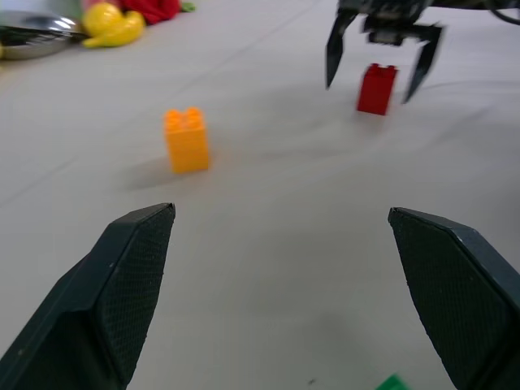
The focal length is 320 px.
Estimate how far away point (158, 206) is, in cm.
9.5
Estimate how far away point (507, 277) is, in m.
0.061
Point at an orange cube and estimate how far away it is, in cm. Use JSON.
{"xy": [184, 127], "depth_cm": 24.7}
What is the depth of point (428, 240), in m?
0.080
